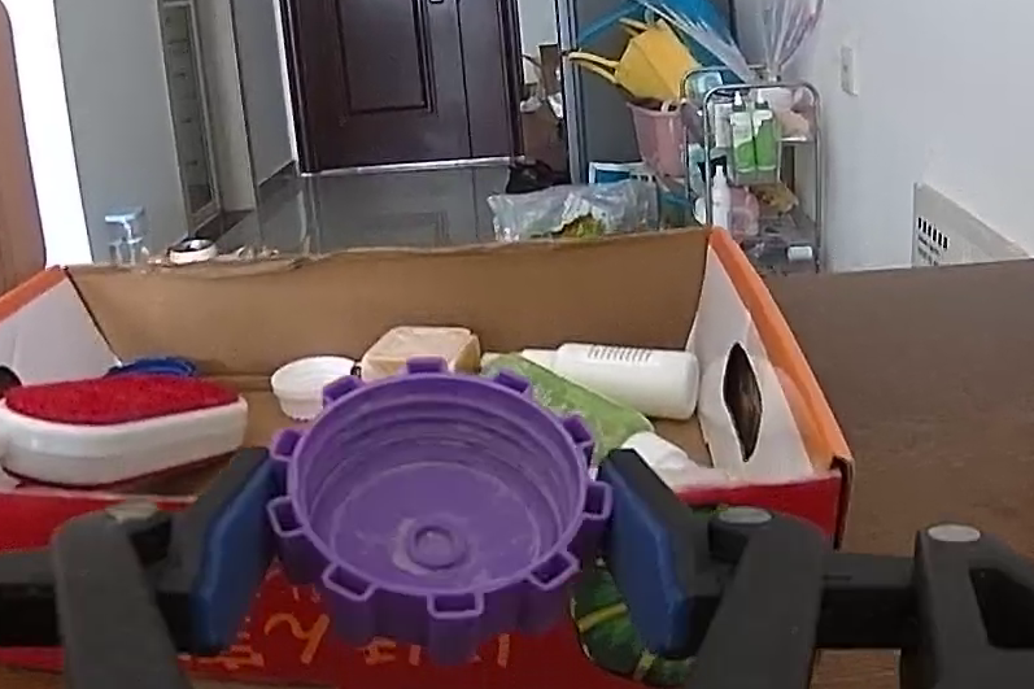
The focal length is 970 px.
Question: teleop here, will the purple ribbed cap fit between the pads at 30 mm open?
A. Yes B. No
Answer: B.

